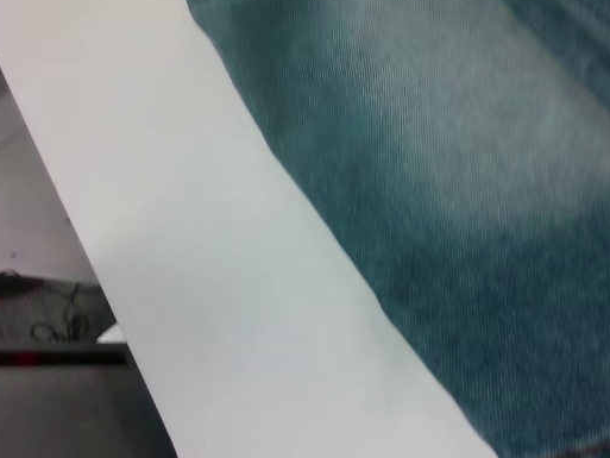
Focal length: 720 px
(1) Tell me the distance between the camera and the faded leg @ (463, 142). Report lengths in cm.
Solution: approximately 24.9cm
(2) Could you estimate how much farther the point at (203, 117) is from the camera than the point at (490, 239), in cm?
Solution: approximately 6.8cm
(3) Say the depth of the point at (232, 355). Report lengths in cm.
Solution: approximately 28.2cm
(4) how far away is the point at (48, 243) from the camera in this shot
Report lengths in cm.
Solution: approximately 91.2cm
